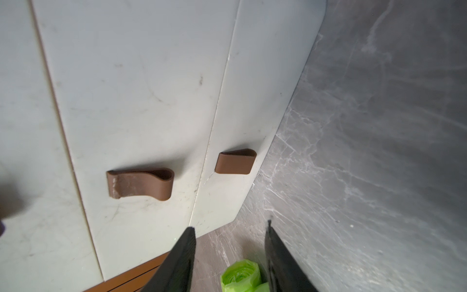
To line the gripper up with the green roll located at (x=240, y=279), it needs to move 0.5 inches to the right.
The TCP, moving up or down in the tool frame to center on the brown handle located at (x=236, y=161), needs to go 0.3 inches up.
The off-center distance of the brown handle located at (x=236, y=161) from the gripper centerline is 0.2 inches to the right.
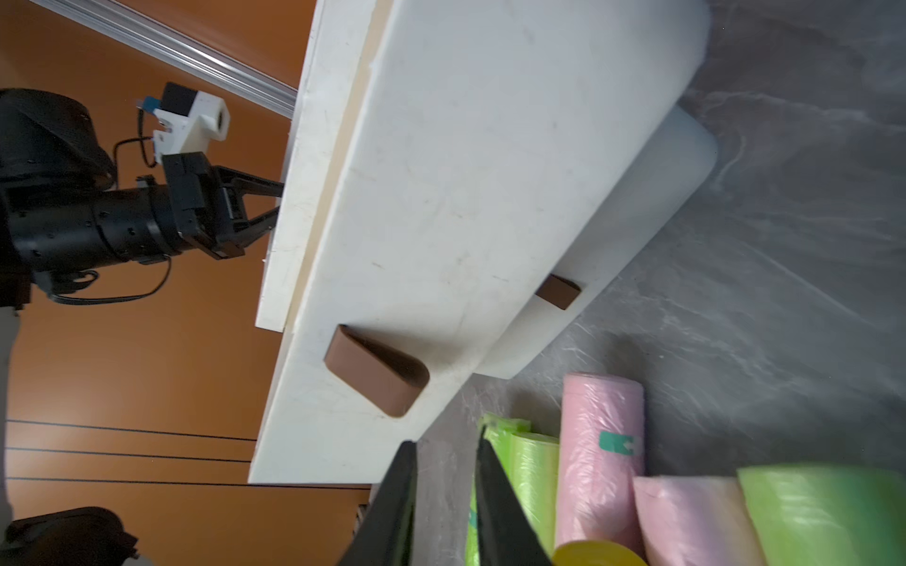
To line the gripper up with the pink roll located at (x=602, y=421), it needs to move 3.8 inches to the right.
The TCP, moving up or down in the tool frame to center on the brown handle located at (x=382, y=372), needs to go 0.4 inches up.
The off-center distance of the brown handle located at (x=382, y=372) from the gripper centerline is 0.9 inches to the left.
